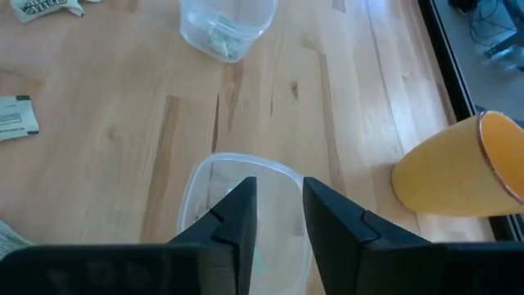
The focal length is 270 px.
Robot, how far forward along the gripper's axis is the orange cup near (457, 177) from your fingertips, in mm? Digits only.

101

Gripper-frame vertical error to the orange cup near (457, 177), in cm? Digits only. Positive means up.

-5

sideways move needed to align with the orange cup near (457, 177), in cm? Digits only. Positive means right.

15

